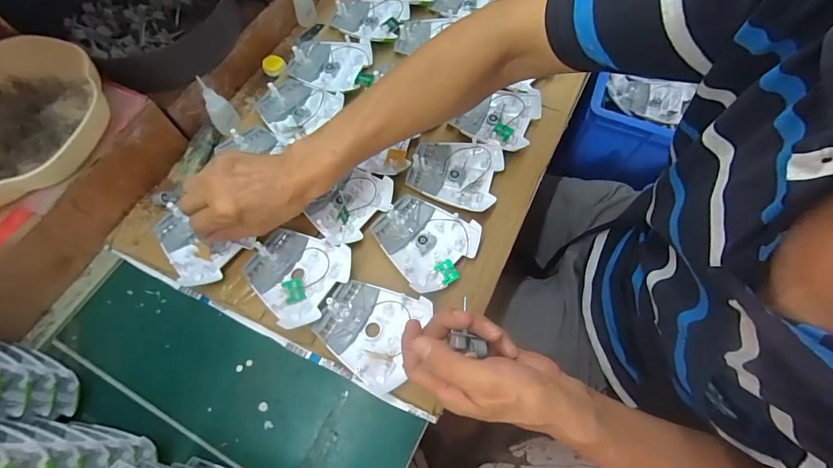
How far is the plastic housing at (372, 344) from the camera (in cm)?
39.7
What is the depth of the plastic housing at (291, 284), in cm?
41.6
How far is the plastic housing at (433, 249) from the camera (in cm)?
43.5
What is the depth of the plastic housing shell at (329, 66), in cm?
54.3
